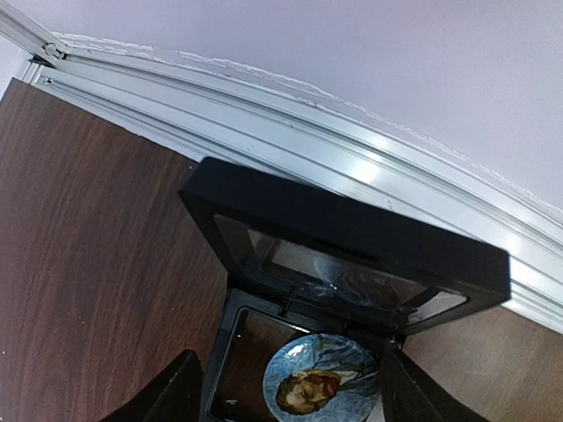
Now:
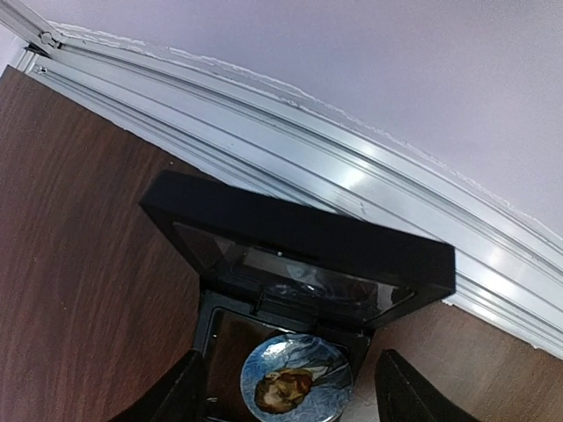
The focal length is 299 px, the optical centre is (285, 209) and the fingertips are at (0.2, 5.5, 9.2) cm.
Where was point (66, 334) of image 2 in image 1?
[85, 349]
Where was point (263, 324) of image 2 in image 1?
[291, 326]
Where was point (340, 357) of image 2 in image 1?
[372, 363]
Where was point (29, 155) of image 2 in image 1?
[39, 166]
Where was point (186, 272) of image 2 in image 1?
[212, 280]
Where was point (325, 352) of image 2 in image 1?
[357, 357]
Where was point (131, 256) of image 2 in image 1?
[151, 266]
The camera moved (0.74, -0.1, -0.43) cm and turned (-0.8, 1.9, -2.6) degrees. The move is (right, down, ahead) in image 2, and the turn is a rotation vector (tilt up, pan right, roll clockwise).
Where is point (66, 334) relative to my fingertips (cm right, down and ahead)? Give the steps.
In image 1: (85, 349)
Lens distortion: too large to triangulate
Estimated depth ≈ 13.8 cm
Right of the camera ≈ -13.5 cm
Down from the camera ≈ 7.7 cm
Offset = (right, down, depth) − fingertips = (-13.5, 7.7, 13.8) − (0.2, 5.5, 9.2) = (-13.7, 2.2, 4.6) cm
Is that point where the fingertips would close? no
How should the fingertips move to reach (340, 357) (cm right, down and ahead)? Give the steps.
In image 1: (372, 363)
Lens distortion: too large to triangulate
Estimated depth ≈ 9.9 cm
Right of the camera ≈ 2.0 cm
Down from the camera ≈ 5.4 cm
Offset = (right, down, depth) − fingertips = (2.0, 5.4, 9.9) − (0.2, 5.5, 9.2) = (1.8, -0.1, 0.7) cm
Is that point where the fingertips would close? maybe
